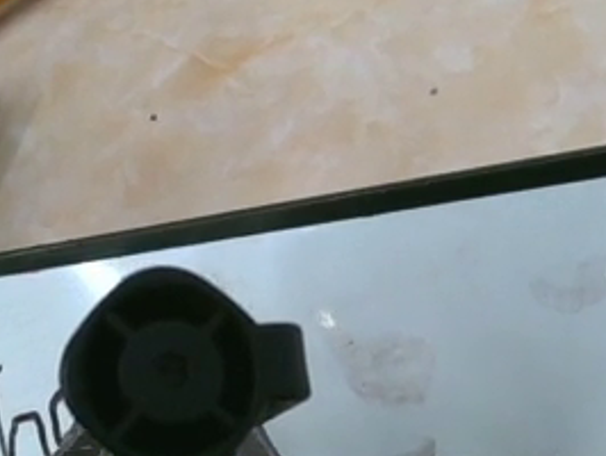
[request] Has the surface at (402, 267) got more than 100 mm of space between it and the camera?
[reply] Yes
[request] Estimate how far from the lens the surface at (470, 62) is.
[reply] About 396 mm
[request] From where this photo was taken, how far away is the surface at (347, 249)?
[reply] About 192 mm
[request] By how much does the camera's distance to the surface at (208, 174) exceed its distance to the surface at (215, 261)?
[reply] About 214 mm
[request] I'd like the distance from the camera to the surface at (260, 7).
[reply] About 458 mm
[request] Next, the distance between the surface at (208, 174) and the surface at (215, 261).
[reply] About 217 mm
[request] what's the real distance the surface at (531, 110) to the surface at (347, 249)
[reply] About 206 mm
